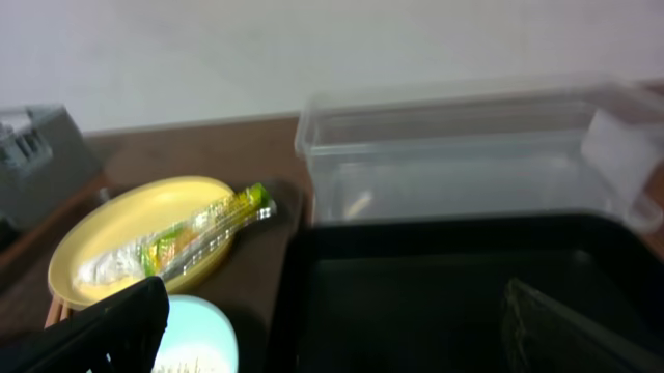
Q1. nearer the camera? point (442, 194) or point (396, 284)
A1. point (396, 284)

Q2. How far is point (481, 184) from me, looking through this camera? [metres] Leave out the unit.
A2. 0.335

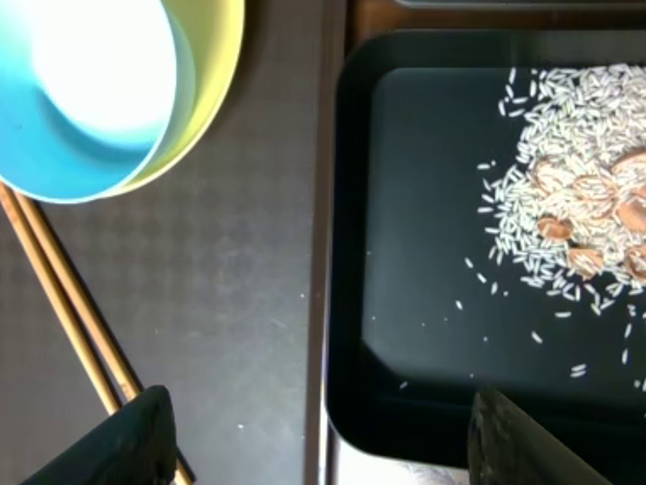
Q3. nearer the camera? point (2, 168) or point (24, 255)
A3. point (2, 168)

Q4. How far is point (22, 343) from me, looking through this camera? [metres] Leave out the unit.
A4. 0.333

